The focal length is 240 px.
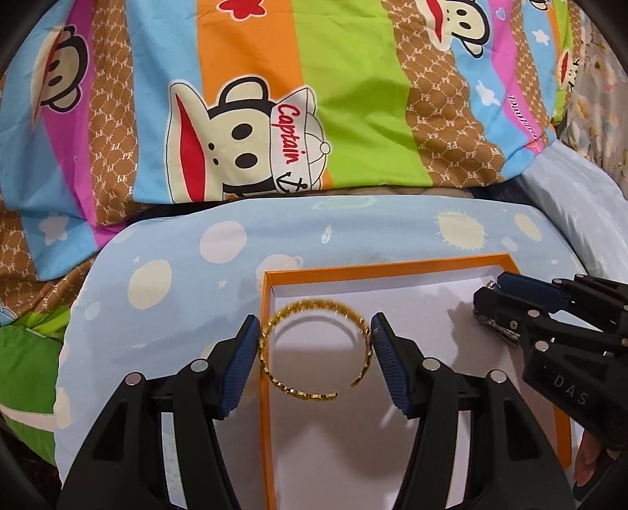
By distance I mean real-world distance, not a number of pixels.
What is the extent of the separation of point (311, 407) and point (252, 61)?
0.356 m

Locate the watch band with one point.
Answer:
(497, 328)

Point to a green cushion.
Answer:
(24, 345)

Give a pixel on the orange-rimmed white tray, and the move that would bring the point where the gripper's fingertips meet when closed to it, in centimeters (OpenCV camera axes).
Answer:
[271, 275], offset (-2.8, -2.2, 2.5)

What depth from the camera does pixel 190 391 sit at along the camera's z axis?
0.061m

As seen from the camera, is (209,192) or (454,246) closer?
(454,246)

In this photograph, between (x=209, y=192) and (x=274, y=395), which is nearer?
(x=274, y=395)

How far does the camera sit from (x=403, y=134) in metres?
0.300

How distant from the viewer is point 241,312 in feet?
0.551

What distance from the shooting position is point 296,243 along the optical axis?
0.211 metres

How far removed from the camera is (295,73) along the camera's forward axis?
0.244 meters

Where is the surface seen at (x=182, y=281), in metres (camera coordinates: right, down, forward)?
(-0.113, 0.022, 0.185)

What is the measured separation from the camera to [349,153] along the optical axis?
0.302m

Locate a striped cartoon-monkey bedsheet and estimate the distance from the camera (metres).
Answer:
(353,98), 0.269 metres

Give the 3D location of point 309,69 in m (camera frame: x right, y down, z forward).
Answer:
(-0.006, -0.238, 0.244)

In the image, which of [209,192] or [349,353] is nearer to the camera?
[349,353]

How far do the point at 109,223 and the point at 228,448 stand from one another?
357 mm

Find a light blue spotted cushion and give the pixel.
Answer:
(373,224)

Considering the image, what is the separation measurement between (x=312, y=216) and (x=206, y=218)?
4.37 inches

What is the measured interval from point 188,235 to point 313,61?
0.863ft

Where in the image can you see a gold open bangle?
(301, 394)

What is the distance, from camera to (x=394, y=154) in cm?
30.9

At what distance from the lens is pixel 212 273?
19.1cm
